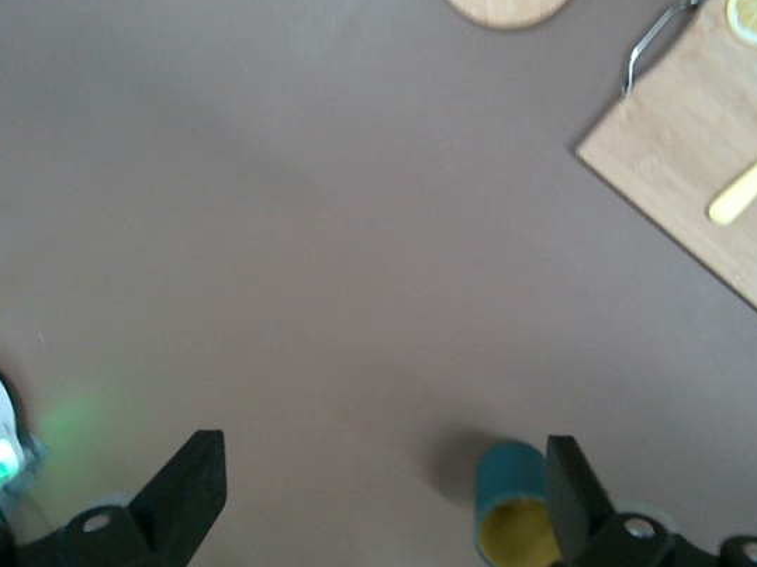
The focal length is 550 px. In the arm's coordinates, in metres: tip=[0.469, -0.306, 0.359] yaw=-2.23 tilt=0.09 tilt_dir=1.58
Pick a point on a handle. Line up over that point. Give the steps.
Handle: pixel (736, 196)
Spot straight below the gripper: (438, 266)
Offset right in the picture ≈ 0.263 m
Offset up in the picture ≈ 0.066 m
Picture right, in the arm's axes = (cos(yaw), sin(yaw)) = (cos(-2.23), sin(-2.23)) = (-0.612, -0.790)
Picture up, in the arm's axes = (-sin(yaw), cos(yaw)) = (0.790, -0.612)
Move = offset right * picture right + offset up * picture up = 0.263 * (-0.612, -0.790) + 0.066 * (0.790, -0.612) = (-0.109, -0.248) m
Goal = tip + move = (0.469, -0.306) + (-0.109, -0.248) = (0.360, -0.554) m
Length of the move = sqrt((-0.109)^2 + (-0.248)^2) = 0.271 m
Lined up to begin with (within 0.02 m)? 0.271 >= 0.02, so no
